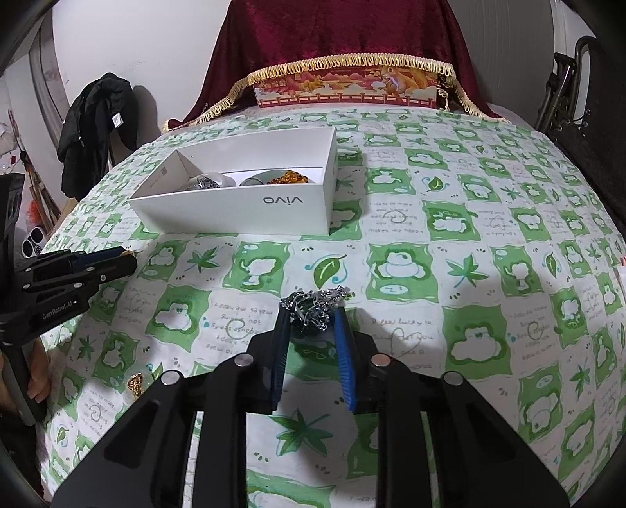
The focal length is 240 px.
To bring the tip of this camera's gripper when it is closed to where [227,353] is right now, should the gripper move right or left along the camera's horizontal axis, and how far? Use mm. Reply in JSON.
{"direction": "left", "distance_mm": 48}

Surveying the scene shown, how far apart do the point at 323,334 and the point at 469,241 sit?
0.122m

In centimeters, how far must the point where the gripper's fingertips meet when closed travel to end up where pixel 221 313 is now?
5.8

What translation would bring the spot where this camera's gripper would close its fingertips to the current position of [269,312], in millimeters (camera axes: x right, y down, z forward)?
(-25, -3, 8)

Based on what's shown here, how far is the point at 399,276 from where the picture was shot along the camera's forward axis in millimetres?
140

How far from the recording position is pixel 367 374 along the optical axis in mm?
72

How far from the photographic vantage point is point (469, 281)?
12.8 cm

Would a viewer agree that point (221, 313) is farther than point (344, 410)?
Yes

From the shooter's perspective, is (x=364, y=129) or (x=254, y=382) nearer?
(x=254, y=382)

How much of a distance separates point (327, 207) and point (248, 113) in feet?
1.467

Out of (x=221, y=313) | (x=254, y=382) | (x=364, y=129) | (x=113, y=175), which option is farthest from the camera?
(x=113, y=175)

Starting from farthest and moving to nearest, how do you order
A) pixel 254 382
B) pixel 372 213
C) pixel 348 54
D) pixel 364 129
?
pixel 348 54, pixel 364 129, pixel 372 213, pixel 254 382

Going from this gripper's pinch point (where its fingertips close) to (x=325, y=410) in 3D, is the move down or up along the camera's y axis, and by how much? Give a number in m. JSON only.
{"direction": "down", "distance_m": 0.037}

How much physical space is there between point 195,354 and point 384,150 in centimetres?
25.9

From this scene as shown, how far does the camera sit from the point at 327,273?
150 millimetres

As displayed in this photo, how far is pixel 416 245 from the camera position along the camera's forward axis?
0.152 m

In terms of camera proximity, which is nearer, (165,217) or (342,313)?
(342,313)

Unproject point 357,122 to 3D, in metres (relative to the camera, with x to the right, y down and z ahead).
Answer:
(0.066, -0.189, 0.300)

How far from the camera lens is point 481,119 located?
0.999ft

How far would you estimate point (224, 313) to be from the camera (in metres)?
0.140

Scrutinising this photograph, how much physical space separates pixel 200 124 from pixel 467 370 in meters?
0.638

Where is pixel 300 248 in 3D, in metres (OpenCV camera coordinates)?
(-0.007, -0.005, 0.166)

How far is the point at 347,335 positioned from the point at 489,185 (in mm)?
217

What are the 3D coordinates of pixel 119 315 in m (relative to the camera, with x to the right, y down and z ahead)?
(-0.155, 0.048, 0.144)

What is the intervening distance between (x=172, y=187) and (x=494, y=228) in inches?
12.60

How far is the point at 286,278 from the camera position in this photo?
151mm

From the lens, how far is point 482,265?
133 millimetres
